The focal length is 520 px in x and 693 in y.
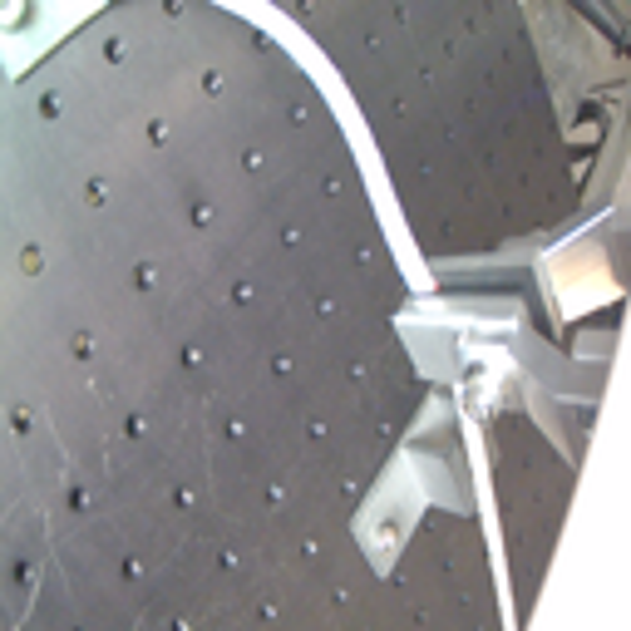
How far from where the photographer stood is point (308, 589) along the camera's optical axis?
0.193m

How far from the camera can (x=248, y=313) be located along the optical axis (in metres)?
0.178

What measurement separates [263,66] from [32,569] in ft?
0.490

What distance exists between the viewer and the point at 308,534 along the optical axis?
193mm

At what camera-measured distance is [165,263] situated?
0.526 feet

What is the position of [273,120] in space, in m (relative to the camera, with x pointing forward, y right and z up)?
(0.184, -0.014, 0.053)

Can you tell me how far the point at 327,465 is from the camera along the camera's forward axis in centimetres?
19.9

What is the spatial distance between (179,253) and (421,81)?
0.443 feet

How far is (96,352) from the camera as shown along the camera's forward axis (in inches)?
5.80

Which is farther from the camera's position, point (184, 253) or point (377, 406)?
point (377, 406)

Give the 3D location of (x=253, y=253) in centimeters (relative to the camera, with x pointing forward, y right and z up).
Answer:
(17.9, -2.0, 1.6)

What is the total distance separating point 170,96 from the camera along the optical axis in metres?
0.160

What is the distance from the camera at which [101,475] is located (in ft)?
0.484

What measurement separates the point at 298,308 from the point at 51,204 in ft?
0.299

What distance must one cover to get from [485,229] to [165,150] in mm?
171

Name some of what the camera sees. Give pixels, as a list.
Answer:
- cable (377, 184)

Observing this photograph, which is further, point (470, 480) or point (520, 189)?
point (520, 189)

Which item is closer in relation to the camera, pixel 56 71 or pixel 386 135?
pixel 56 71
